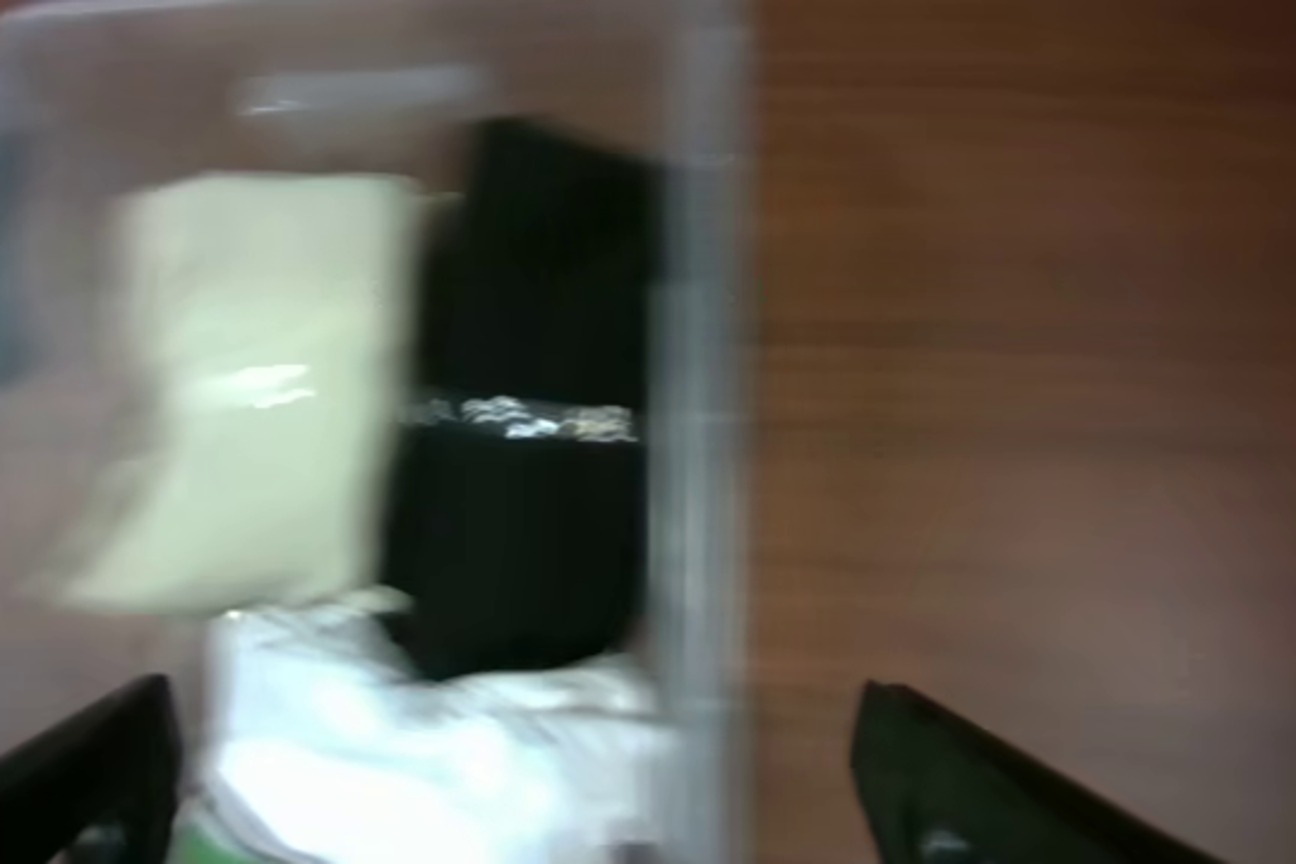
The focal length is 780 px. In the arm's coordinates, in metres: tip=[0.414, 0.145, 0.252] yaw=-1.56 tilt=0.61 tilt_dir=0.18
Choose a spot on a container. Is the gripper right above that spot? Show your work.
Container: pixel (118, 94)
Where the gripper would land: (599, 611)
Error right in the image: about -0.184 m
Error up in the image: about 0.196 m
Image right, in the arm's axes = (cos(yaw), sin(yaw)) = (cos(-1.56), sin(-1.56)) = (0.011, -1.000)
Image up, in the arm's axes = (-sin(yaw), cos(yaw)) = (1.000, 0.011)
Move = error right * image right + error up * image up = -0.184 * (0.011, -1.000) + 0.196 * (1.000, 0.011) = (0.194, 0.186) m
Goal = tip + move = (0.414, 0.145) + (0.194, 0.186) = (0.608, 0.331) m
Length of the move = sqrt(0.194^2 + 0.186^2) = 0.269 m
Lined up (within 0.02 m)? 0.269 >= 0.02, so no
